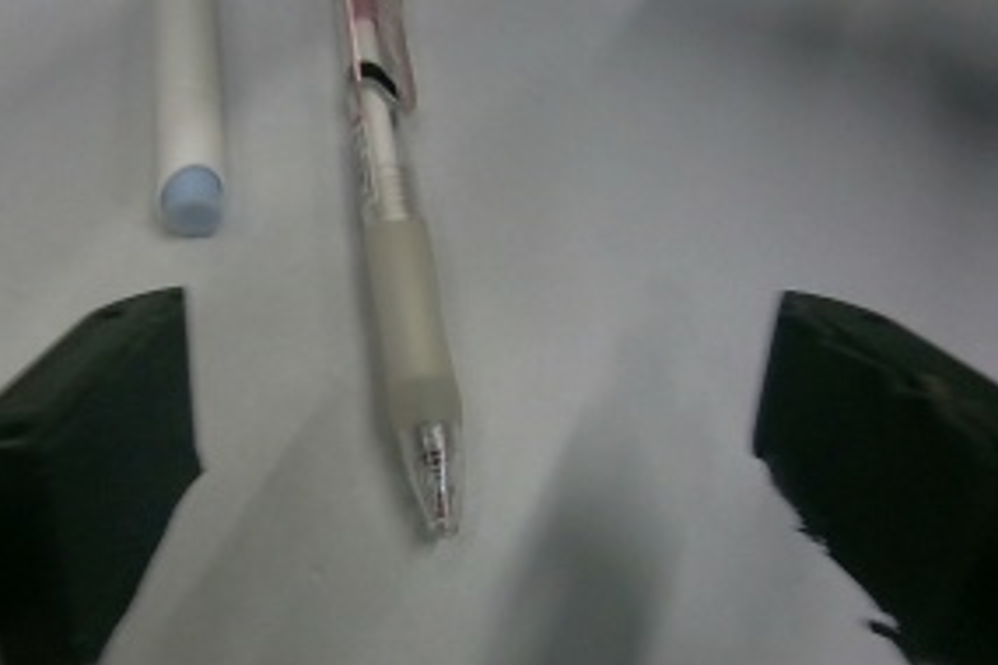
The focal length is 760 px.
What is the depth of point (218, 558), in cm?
11.1
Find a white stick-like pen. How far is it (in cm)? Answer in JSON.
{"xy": [190, 131], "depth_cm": 14.0}
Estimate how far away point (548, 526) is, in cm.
11.8
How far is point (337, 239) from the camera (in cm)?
14.5
